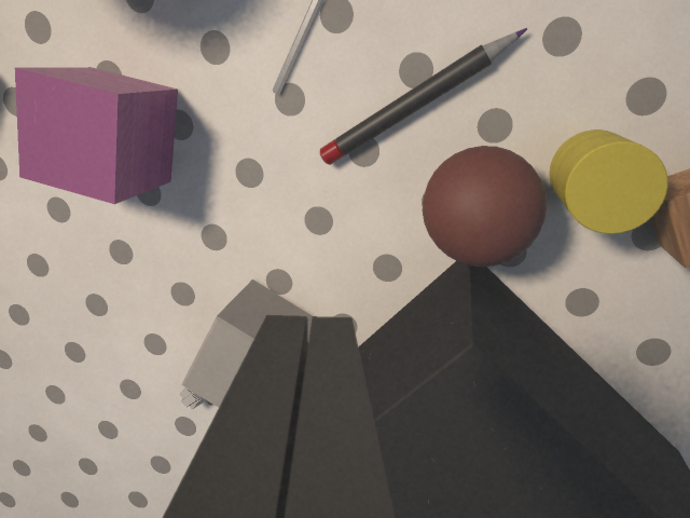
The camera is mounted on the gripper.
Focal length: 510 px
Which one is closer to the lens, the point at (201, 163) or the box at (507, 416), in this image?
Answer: Pretty sure it's the box at (507, 416).
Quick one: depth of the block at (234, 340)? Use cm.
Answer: It's 22.5 cm away.
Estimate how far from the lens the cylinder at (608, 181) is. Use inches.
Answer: 7.0 in or so.
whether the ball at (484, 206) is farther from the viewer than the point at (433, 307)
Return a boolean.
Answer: false
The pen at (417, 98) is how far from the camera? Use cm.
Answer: It's 20.8 cm away.
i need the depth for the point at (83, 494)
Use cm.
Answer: Close to 35.3 cm.
